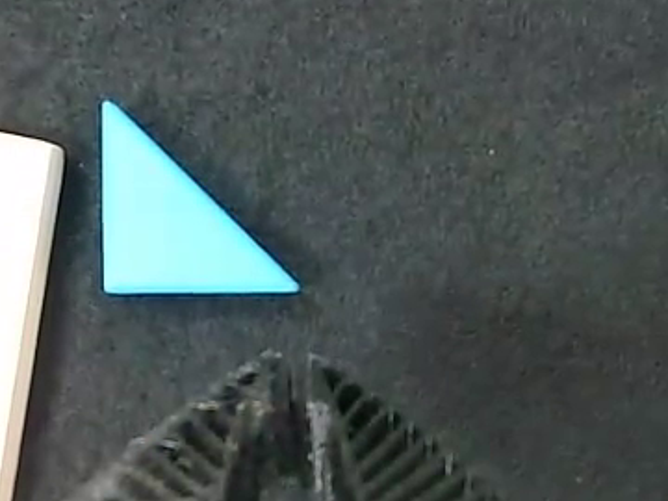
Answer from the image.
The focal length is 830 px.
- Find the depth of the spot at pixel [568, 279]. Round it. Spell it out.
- Sixteen centimetres.
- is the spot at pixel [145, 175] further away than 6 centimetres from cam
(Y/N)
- Y.
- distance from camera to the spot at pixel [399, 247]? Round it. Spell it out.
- Sixteen centimetres.
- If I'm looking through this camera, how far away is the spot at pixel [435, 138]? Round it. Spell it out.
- Sixteen centimetres.
